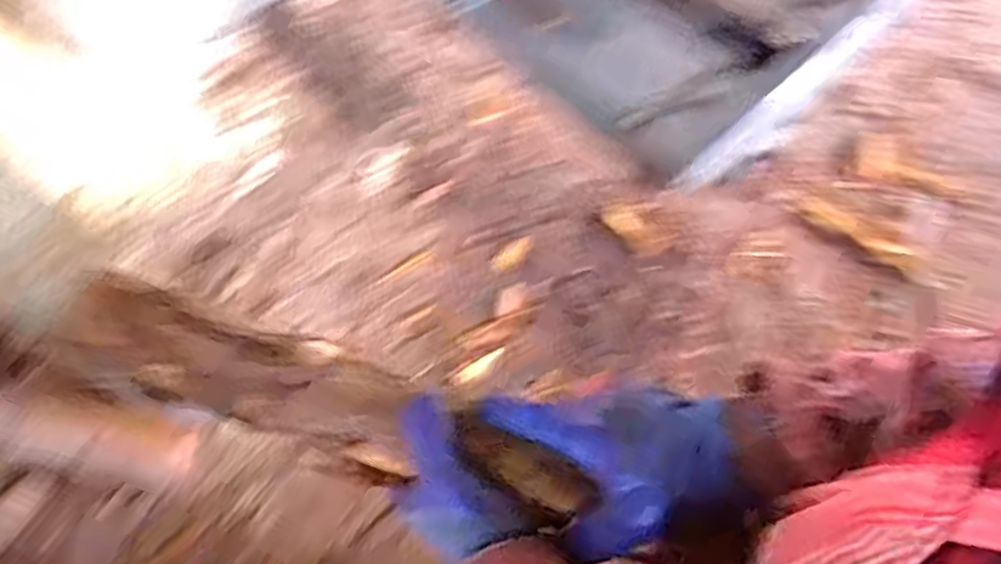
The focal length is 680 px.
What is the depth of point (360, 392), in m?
0.462
